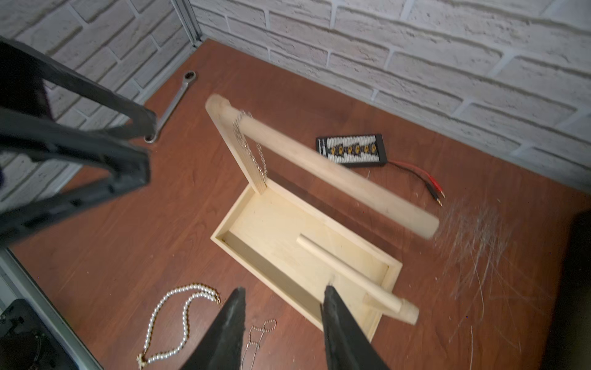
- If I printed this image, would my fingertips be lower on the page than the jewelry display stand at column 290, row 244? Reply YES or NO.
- YES
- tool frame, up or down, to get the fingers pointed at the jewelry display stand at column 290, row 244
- down
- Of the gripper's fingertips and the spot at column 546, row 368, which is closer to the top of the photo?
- the gripper's fingertips
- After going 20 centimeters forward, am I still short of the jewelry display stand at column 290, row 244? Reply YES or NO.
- YES
